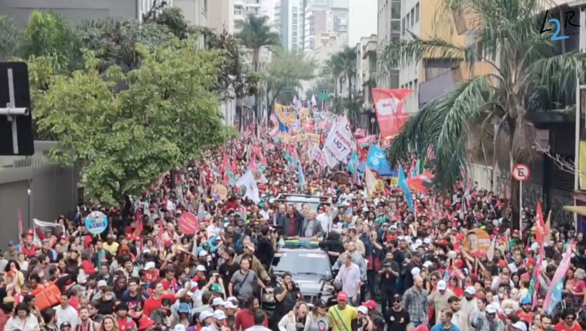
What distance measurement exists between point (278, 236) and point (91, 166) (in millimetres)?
7405

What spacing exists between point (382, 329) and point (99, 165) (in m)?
14.0

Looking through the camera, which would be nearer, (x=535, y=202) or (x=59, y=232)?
(x=59, y=232)

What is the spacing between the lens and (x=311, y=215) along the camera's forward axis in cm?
2098

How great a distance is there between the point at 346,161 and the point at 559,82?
66.8ft

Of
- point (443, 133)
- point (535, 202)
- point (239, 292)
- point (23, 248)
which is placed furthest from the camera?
point (535, 202)

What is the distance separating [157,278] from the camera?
14.4 metres

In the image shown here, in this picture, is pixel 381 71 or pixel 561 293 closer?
pixel 561 293

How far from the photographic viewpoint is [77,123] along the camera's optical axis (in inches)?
1016

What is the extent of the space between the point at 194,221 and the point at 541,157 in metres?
12.8

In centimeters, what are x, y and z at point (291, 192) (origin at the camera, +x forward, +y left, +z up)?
(3003, 4, -74)

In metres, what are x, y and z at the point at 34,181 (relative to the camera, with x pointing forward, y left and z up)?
(27.03, 6.49, -0.39)

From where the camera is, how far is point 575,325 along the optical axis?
1190 cm

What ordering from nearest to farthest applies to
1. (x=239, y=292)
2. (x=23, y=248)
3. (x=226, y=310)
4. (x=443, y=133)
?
(x=226, y=310), (x=239, y=292), (x=23, y=248), (x=443, y=133)

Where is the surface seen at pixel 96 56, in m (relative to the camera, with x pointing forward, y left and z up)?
(33.59, 6.13, 3.38)

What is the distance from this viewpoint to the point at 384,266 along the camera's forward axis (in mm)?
16844

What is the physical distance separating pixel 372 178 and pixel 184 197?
209 inches

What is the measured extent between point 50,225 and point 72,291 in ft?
29.8

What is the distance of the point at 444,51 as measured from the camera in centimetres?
2483

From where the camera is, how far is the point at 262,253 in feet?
57.2

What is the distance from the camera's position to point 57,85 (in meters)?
26.2

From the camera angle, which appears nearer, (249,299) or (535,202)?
(249,299)

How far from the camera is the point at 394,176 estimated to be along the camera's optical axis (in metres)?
32.6
